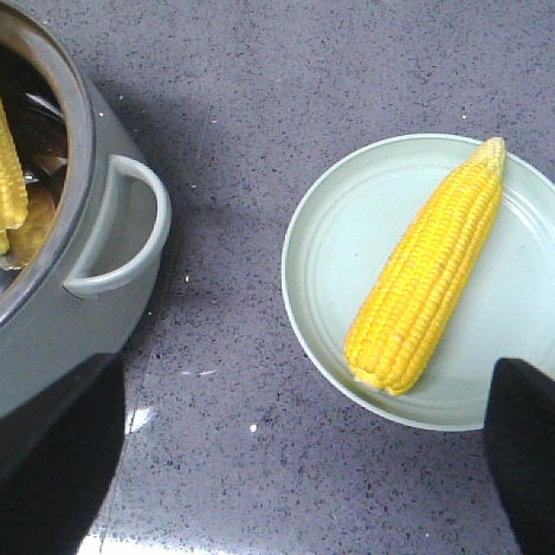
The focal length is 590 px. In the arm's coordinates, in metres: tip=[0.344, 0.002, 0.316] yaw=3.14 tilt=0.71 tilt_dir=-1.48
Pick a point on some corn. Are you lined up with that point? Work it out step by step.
Corn: at (397, 330)
Where the gripper would land if it went straight down: (335, 442)
Error right in the image ≈ 0.037 m
Error up in the image ≈ 0.059 m
Image right, in the arm's axes = (cos(yaw), sin(yaw)) = (cos(3.14), sin(3.14)) = (-1.000, 0.002)
Image up, in the arm's axes = (-sin(yaw), cos(yaw)) = (-0.002, -1.000)
Move = error right * image right + error up * image up = 0.037 * (-1.000, 0.002) + 0.059 * (-0.002, -1.000) = (-0.037, -0.059) m
Goal = tip + move = (0.344, 0.002) + (-0.037, -0.059) = (0.307, -0.057) m
Length of the move = sqrt((-0.037)^2 + (-0.059)^2) = 0.070 m
Lined up (within 0.02 m)? 0.070 >= 0.02, so no
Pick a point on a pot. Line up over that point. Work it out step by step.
Pot: at (15, 359)
Where the gripper would land if it went straight down: (335, 442)
Error right in the image ≈ -0.150 m
Error up in the image ≈ 0.034 m
Image right, in the arm's axes = (cos(yaw), sin(yaw)) = (cos(3.14), sin(3.14)) = (-1.000, 0.002)
Image up, in the arm's axes = (-sin(yaw), cos(yaw)) = (-0.002, -1.000)
Move = error right * image right + error up * image up = -0.150 * (-1.000, 0.002) + 0.034 * (-0.002, -1.000) = (0.150, -0.034) m
Goal = tip + move = (0.344, 0.002) + (0.150, -0.034) = (0.494, -0.032) m
Length of the move = sqrt(0.150^2 + (-0.034)^2) = 0.154 m
Lined up before moving (within 0.02 m)? 0.154 >= 0.02, so no
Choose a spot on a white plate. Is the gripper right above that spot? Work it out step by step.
White plate: at (530, 301)
Where the gripper would land if it went straight down: (335, 442)
Error right in the image ≈ 0.128 m
Error up in the image ≈ 0.088 m
Image right, in the arm's axes = (cos(yaw), sin(yaw)) = (cos(3.14), sin(3.14)) = (-1.000, 0.002)
Image up, in the arm's axes = (-sin(yaw), cos(yaw)) = (-0.002, -1.000)
Move = error right * image right + error up * image up = 0.128 * (-1.000, 0.002) + 0.088 * (-0.002, -1.000) = (-0.128, -0.088) m
Goal = tip + move = (0.344, 0.002) + (-0.128, -0.088) = (0.216, -0.086) m
Length of the move = sqrt((-0.128)^2 + (-0.088)^2) = 0.155 m
Lined up (within 0.02 m)? 0.155 >= 0.02, so no
